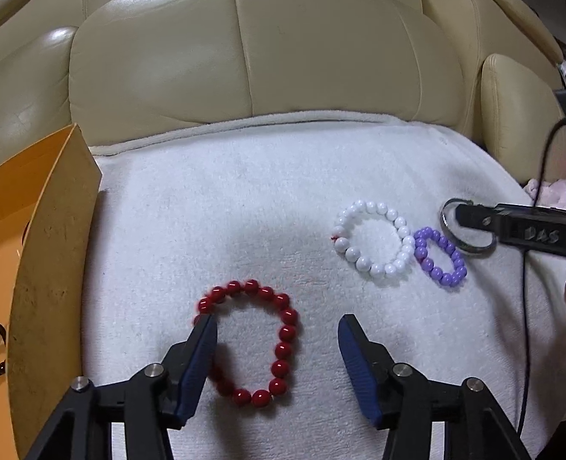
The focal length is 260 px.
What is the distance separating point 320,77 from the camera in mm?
285

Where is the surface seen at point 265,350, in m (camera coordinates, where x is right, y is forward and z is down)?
(-0.009, 0.122, 0.061)

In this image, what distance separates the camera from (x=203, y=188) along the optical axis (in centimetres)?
20.1

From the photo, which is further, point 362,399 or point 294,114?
point 294,114

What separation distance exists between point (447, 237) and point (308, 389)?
0.165 meters

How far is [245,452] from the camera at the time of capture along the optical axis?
8.8cm

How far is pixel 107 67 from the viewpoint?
227mm

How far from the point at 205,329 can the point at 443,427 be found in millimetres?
142

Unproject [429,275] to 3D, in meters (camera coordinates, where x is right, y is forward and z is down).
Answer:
(0.102, 0.161, 0.030)

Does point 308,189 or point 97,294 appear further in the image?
point 308,189

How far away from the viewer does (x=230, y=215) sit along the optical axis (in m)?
0.182

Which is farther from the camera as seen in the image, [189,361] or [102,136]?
[102,136]

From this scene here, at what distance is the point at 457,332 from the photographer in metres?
0.133

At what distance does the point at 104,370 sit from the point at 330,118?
13.31 inches

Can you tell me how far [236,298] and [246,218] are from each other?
0.062 m

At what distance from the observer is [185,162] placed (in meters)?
0.229

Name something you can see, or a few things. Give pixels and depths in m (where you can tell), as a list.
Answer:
- white towel (259, 199): 0.195 m
- white bead bracelet (374, 244)
- red bead bracelet (259, 342)

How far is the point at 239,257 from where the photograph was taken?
0.158 meters
